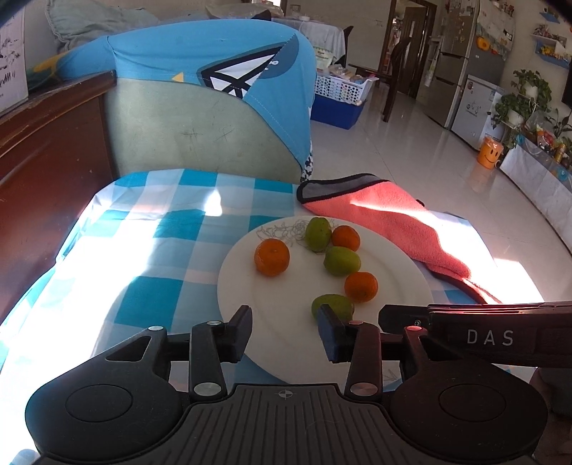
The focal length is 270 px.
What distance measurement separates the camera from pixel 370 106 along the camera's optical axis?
7.486 feet

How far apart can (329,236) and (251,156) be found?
18.0 centimetres

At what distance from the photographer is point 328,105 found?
60.69 inches

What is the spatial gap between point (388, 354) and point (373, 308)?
14.6 centimetres

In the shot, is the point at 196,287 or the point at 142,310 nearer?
the point at 142,310

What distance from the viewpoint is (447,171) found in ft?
4.75

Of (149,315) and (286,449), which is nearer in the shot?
(286,449)

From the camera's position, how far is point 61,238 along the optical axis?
247 millimetres

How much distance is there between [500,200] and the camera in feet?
4.42

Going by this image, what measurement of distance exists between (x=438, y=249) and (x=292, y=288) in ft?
0.59

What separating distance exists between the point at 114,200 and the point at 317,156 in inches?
42.08

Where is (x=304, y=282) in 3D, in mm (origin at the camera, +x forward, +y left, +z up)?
(248, -17, -33)

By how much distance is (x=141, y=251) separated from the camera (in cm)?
25.9

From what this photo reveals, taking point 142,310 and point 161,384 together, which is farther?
point 142,310

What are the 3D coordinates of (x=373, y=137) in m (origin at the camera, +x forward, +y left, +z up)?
(1.594, -0.572, 0.720)

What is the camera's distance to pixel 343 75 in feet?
4.52

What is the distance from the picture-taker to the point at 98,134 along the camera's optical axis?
291 millimetres
